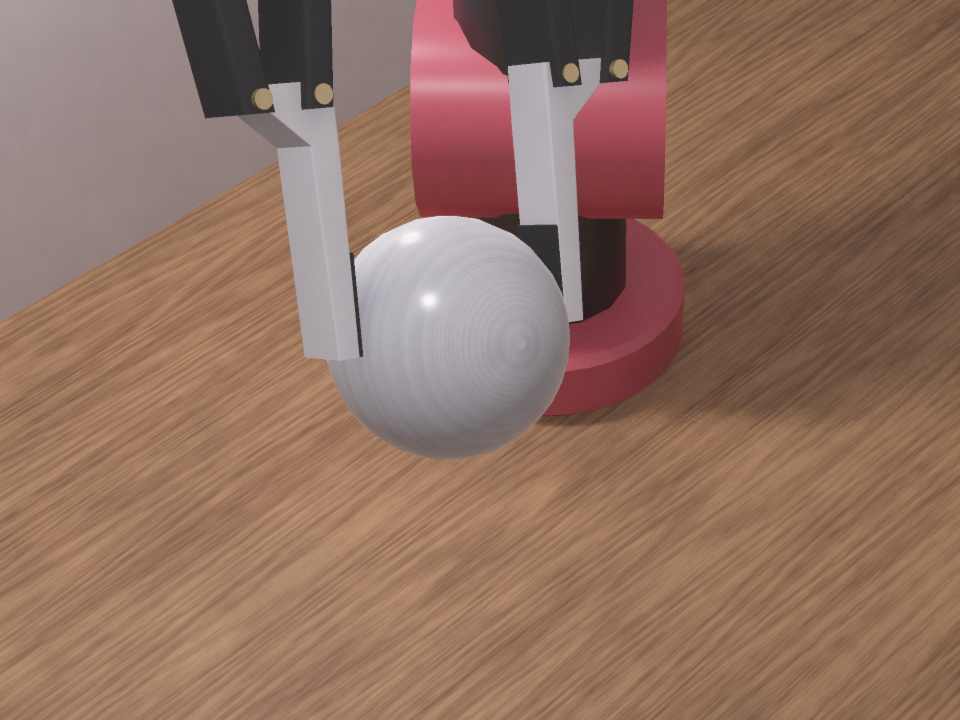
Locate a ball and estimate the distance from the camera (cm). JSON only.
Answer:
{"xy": [453, 339], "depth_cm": 47.6}

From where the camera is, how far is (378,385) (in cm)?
48.3

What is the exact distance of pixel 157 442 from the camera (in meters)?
1.031

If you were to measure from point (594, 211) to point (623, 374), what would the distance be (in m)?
0.087

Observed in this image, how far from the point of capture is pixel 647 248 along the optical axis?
107.5 cm

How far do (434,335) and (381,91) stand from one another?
78.3cm

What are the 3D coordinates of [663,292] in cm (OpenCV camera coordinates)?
(8.9, -3.3, 104.8)

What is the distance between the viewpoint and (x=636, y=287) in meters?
1.052

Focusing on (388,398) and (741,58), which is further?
(741,58)

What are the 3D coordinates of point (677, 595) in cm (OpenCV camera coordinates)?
(8.6, 10.2, 94.3)

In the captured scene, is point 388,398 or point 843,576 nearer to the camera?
point 388,398

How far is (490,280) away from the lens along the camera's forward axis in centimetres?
48.1

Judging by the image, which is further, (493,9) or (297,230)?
(493,9)

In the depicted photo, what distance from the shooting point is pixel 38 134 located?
1.067 m

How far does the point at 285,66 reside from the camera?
47.4 cm

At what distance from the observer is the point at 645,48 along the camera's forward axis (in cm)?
94.6

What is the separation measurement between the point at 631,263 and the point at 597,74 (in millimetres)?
552

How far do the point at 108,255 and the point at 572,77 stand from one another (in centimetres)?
66.9
